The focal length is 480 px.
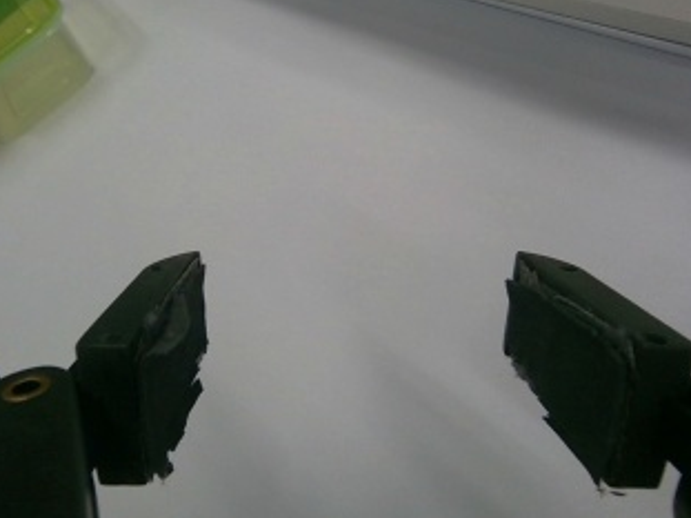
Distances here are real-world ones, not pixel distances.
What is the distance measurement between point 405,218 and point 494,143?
0.052 metres

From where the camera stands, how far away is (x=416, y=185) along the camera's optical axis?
8.51 inches

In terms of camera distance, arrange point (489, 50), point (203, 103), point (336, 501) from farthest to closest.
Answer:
point (203, 103)
point (489, 50)
point (336, 501)

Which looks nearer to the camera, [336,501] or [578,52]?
[336,501]

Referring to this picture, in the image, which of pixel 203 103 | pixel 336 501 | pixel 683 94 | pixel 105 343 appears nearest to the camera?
pixel 105 343

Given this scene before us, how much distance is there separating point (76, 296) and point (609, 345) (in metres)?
0.245

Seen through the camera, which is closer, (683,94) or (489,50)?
(683,94)

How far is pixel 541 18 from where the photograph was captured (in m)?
0.237

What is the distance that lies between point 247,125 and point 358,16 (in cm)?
9.1

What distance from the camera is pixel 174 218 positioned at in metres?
0.247

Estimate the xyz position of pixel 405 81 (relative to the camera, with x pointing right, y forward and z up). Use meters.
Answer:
(0.030, 0.246, 0.090)

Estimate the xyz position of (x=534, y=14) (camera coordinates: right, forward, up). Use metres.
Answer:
(0.091, 0.238, 0.118)

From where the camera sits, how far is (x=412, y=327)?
18.7 centimetres

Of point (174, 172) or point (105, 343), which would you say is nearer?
point (105, 343)

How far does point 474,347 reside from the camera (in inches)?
7.00

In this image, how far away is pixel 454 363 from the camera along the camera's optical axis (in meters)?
0.177

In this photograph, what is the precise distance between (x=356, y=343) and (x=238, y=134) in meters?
0.139

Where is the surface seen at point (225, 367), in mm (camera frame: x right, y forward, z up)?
(-51, 200, -46)

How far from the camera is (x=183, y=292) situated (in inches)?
3.41

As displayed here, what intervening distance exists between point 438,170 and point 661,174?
83mm

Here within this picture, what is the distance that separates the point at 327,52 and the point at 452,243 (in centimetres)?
14.3

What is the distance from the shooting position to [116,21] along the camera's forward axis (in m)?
0.354

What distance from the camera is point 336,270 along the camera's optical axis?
208 mm
